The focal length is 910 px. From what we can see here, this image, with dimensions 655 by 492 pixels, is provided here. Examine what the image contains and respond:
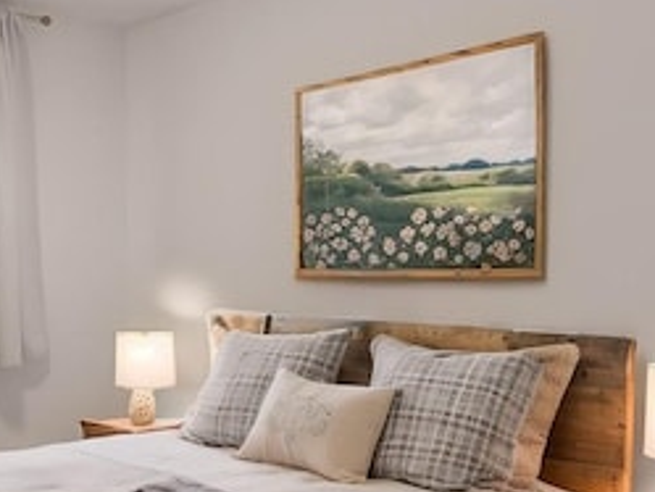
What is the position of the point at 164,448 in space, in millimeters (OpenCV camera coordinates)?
(-607, 754, 3313)

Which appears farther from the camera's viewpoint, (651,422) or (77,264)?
(77,264)

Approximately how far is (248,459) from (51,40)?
2.47 meters

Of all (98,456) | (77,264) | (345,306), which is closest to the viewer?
(98,456)

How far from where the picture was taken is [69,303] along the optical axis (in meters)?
4.50

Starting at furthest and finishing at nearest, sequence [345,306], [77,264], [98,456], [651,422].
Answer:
[77,264] → [345,306] → [98,456] → [651,422]

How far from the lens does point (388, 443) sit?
2.97m

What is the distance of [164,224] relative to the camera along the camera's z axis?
15.0 ft

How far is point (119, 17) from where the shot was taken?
4.59m

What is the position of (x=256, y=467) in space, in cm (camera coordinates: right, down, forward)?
(-24, 74, 304)

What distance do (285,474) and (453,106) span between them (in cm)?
145

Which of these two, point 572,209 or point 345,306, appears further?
point 345,306

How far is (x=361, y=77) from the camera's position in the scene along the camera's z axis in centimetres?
370

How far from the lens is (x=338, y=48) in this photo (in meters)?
3.82

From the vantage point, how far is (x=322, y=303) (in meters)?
3.85

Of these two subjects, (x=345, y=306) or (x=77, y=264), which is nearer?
(x=345, y=306)

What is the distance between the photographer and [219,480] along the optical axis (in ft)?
9.37

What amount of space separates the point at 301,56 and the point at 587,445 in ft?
6.36

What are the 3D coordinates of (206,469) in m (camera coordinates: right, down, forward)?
(-0.41, 0.75, 2.99)

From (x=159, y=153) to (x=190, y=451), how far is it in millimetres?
1832

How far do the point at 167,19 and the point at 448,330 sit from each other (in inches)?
89.1

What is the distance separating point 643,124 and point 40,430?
301 centimetres

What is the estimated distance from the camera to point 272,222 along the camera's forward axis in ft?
13.3
